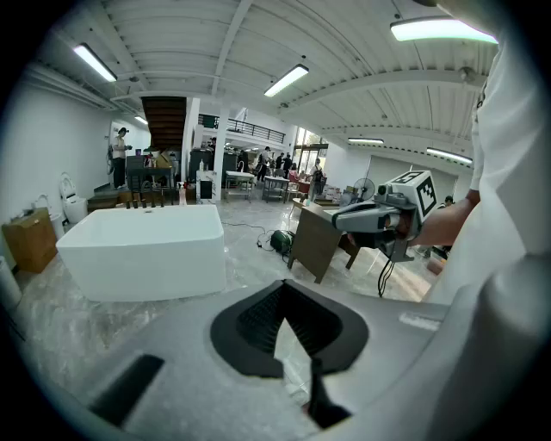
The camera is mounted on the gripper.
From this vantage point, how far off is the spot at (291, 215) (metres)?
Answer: ~3.28 meters
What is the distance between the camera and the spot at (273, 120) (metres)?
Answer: ~6.01 meters
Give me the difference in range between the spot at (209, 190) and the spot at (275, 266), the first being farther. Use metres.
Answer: ~1.31 meters
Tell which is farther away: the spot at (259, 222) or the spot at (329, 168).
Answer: The spot at (329, 168)
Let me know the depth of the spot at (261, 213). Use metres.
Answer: ~3.08 meters
